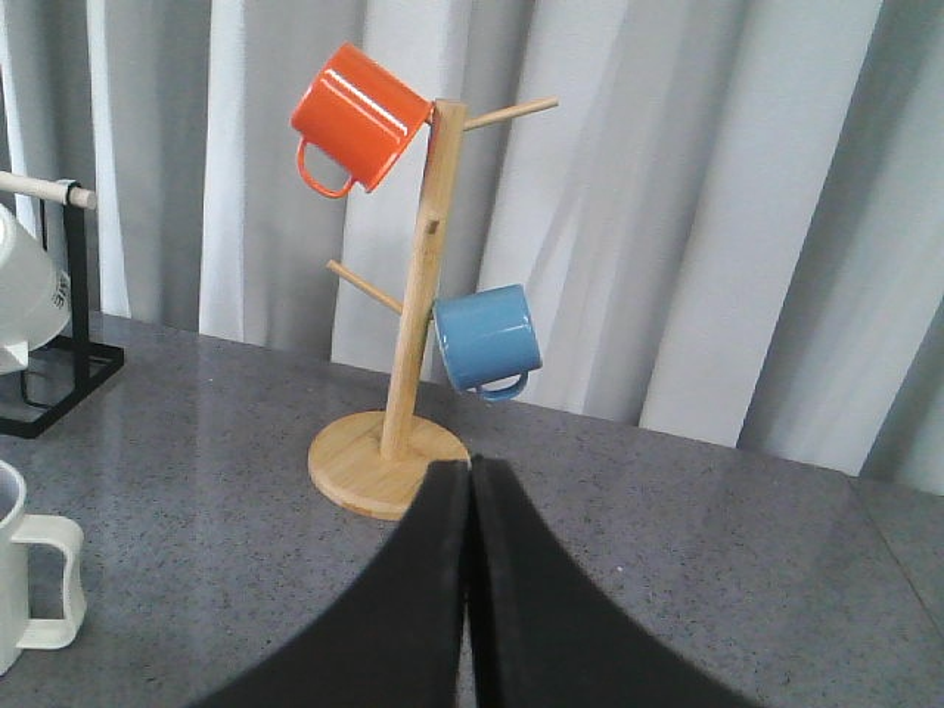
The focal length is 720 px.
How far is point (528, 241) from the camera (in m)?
0.64
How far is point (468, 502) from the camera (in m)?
0.10
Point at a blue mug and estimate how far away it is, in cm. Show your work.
Position in the image: (487, 338)
Opposite edges: (443, 355), (534, 337)
Span in the image = sqrt((534 - 443)**2 + (355 - 337)**2) = 93 px
True span ~ 6.6 cm
Depth = focal length * true span / span in the image = 720 * 6.6 / 93 = 51.1 cm
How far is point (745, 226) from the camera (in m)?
0.60
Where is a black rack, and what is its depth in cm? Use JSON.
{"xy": [96, 360], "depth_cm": 63.5}
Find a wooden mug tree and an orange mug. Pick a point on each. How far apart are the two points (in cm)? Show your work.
Wooden mug tree: at (369, 460), depth ~ 56.2 cm
Orange mug: at (356, 111), depth ~ 44.8 cm
Difference across the image ~ 23.6 cm
Depth difference = 56.2 - 44.8 = 11.4 cm
Distance = sqrt(difference across the image**2 + depth difference**2) = sqrt(23.6**2 + 11.4**2) = 26.2 cm
